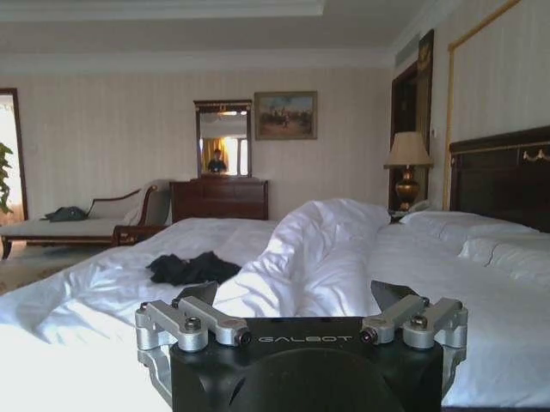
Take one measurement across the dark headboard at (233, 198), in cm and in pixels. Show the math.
Real span ≈ 111.6 cm
Opposite edges: (172, 200), (267, 197)
Span in pixels = √((267 − 172)² + (200 − 197)²) = 95 px
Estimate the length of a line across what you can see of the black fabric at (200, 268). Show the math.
Real span ≈ 30.3 cm
Opposite edges: (151, 271), (237, 266)
Span in pixels = √((237 − 151)² + (271 − 266)²) = 86 px
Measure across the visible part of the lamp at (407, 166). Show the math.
Real span ≈ 56.9 cm
Opposite edges: (398, 194), (419, 133)
Span in pixels = √((419 − 398)² + (194 − 133)²) = 65 px
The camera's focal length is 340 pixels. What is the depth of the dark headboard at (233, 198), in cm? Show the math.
Depth = focal length × real span ÷ span in pixels = 340 × 111.6 ÷ 95 = 399.4 cm
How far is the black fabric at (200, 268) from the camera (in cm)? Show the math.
Depth = focal length × real span ÷ span in pixels = 340 × 30.3 ÷ 86 = 119.8 cm
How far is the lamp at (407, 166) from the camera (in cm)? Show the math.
Depth = focal length × real span ÷ span in pixels = 340 × 56.9 ÷ 65 = 297.6 cm
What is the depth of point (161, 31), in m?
3.54
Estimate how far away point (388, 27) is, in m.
3.52
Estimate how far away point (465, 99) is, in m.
2.50
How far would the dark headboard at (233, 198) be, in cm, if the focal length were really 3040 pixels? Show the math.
Depth = focal length × real span ÷ span in pixels = 3040 × 111.6 ÷ 95 = 3571.2 cm
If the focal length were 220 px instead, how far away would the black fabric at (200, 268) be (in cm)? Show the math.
Depth = focal length × real span ÷ span in pixels = 220 × 30.3 ÷ 86 = 77.5 cm
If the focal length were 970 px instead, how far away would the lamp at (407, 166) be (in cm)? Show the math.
Depth = focal length × real span ÷ span in pixels = 970 × 56.9 ÷ 65 = 849.1 cm
